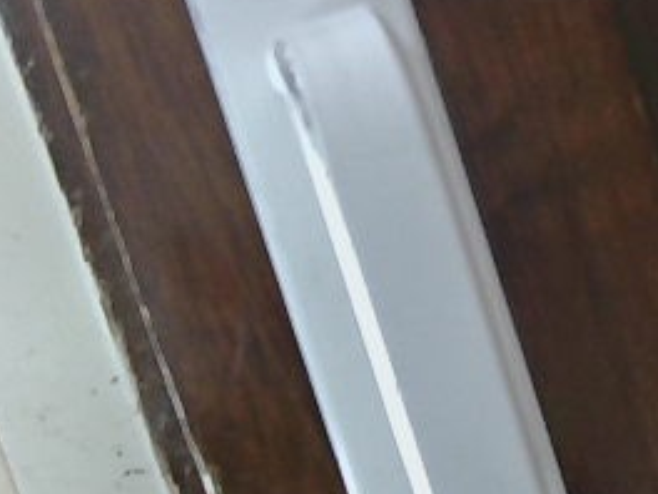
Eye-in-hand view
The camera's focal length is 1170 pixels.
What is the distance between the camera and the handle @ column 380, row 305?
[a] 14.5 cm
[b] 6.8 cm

[a]

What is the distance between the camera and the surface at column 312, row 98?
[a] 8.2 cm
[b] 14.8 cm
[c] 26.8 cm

[b]

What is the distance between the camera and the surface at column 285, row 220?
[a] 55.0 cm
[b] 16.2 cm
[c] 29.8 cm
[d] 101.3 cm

[b]

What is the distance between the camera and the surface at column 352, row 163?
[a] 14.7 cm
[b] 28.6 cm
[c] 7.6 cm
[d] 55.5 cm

[a]

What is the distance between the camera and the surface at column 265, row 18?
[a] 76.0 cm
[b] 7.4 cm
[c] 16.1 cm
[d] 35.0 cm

[c]

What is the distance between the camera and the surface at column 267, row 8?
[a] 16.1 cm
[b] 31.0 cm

[a]

